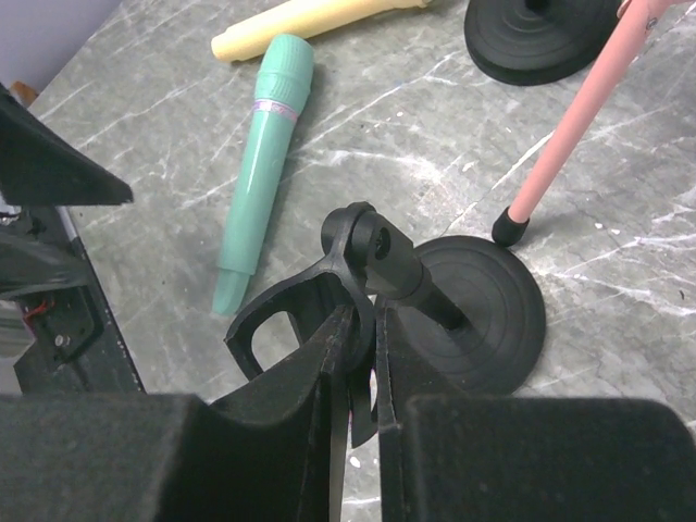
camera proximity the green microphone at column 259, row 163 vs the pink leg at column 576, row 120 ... pink leg
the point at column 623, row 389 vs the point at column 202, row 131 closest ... point at column 623, row 389
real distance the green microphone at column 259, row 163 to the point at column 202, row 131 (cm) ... 12
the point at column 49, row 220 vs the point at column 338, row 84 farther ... point at column 49, row 220
